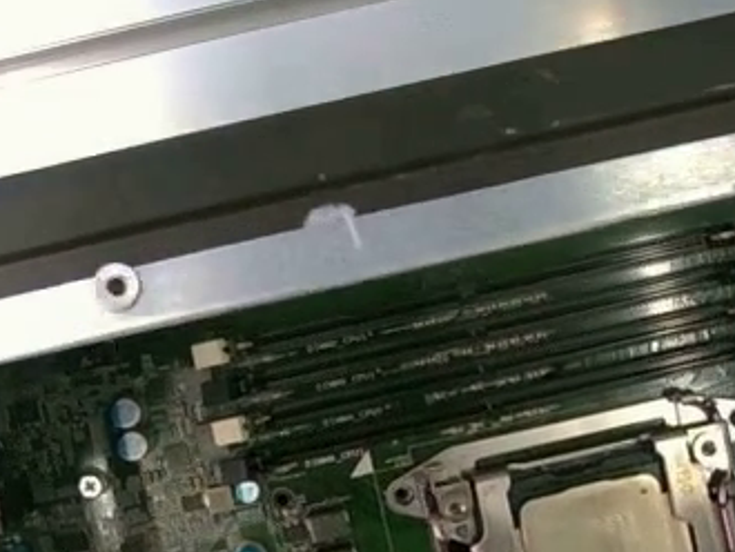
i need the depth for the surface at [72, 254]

approx. 89 millimetres

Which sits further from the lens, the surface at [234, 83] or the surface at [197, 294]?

the surface at [234, 83]

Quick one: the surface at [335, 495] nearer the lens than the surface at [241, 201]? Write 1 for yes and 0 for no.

0

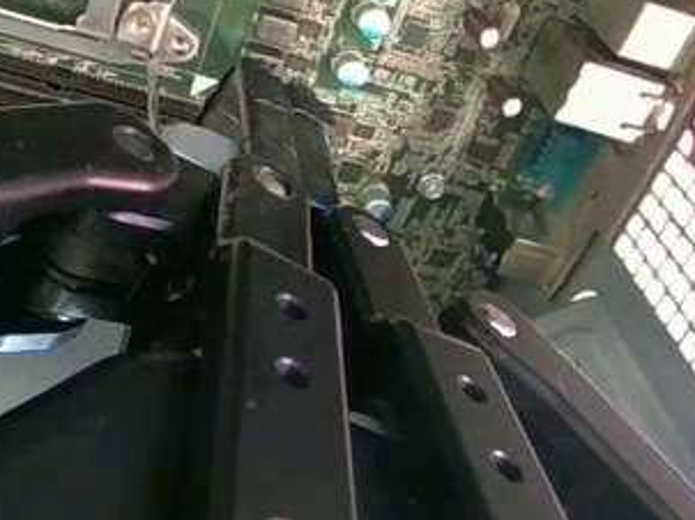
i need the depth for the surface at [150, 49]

approx. 230 millimetres

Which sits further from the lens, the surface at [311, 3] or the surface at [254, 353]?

the surface at [311, 3]

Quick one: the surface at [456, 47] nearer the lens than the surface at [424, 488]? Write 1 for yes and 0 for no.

0

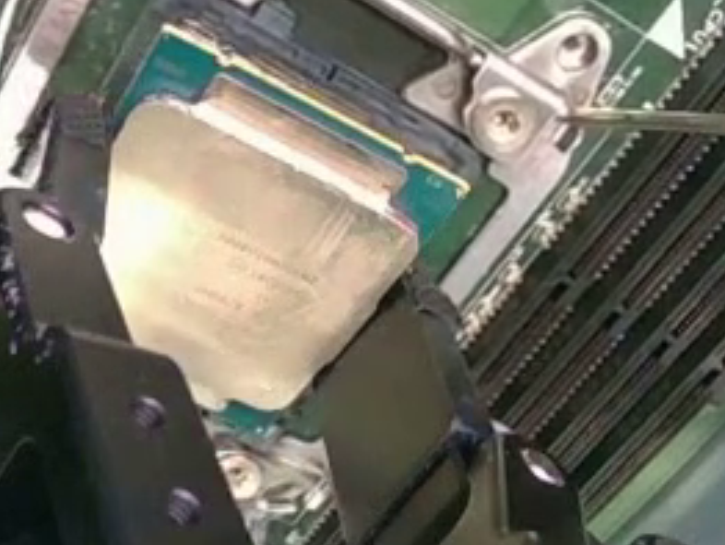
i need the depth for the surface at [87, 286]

approx. 101 millimetres

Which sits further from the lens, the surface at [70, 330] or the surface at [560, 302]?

the surface at [560, 302]

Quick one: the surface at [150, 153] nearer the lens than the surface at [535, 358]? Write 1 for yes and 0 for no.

1

